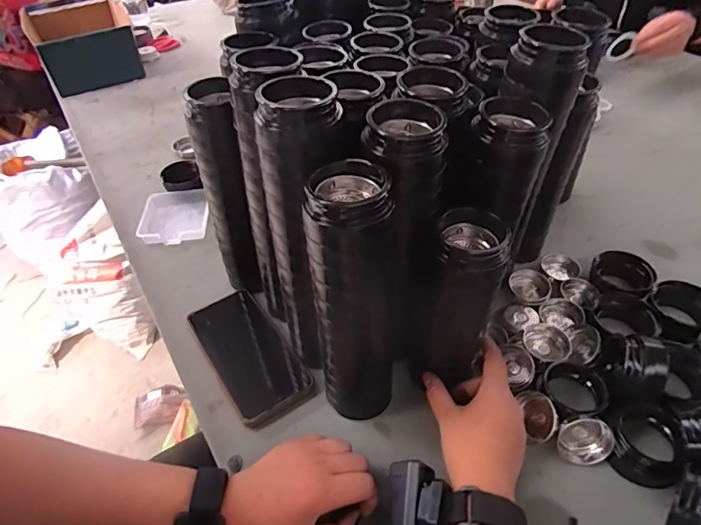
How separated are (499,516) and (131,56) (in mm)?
1100

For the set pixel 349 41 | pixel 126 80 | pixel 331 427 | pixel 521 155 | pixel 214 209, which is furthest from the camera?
pixel 126 80

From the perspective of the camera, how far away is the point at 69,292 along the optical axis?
4.150 feet

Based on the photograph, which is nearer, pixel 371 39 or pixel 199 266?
pixel 371 39

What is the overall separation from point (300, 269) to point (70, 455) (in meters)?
0.221

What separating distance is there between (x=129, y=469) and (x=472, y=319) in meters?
0.292

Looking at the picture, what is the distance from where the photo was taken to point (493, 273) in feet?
1.146

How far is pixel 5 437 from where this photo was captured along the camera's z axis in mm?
331

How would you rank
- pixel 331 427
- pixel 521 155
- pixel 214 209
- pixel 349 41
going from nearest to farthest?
pixel 521 155
pixel 331 427
pixel 349 41
pixel 214 209

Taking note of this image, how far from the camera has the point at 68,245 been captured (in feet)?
4.556

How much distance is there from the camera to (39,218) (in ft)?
4.792

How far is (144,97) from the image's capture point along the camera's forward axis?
0.997 meters

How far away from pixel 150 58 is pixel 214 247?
2.398 ft

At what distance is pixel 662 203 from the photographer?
0.664m

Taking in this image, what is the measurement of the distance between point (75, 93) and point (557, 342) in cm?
106.1

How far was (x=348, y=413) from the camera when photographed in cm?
44.4

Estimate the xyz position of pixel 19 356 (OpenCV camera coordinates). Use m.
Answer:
(-0.923, 0.263, 1.304)

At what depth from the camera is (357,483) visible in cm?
35.8

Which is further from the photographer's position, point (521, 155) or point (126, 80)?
point (126, 80)

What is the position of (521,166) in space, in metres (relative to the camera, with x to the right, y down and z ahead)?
(0.139, -0.078, 0.378)

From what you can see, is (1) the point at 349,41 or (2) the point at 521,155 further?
(1) the point at 349,41

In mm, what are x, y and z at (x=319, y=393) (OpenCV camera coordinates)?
(-31, 130, 464)

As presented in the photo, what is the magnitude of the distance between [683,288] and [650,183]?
258mm
